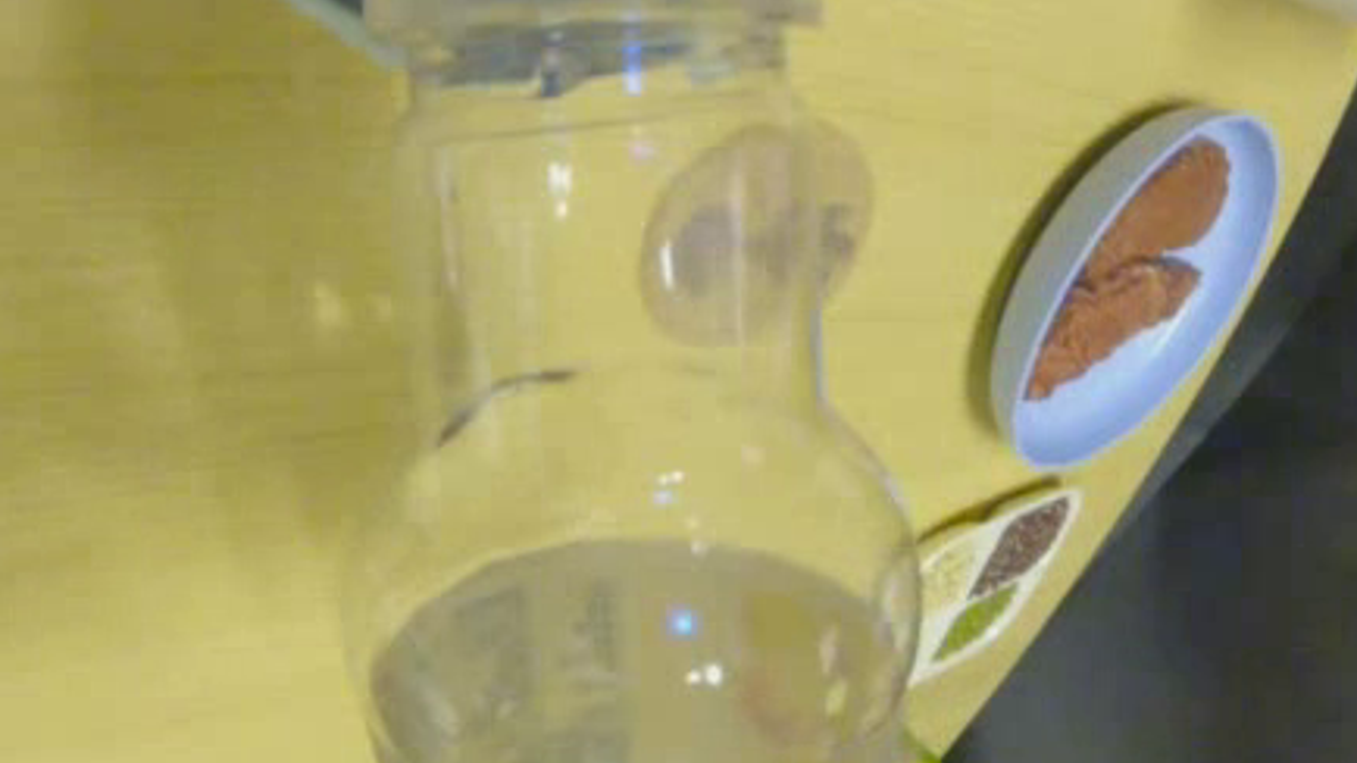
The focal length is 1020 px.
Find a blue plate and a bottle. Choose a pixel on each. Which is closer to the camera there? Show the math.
Blue plate: at (1064, 426), depth ≈ 46.9 cm
Bottle: at (633, 567), depth ≈ 8.7 cm
Compare the depths: 8.7 < 46.9
Closer to the camera: bottle
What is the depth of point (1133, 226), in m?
0.392
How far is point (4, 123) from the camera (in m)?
0.175
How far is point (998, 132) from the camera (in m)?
0.340
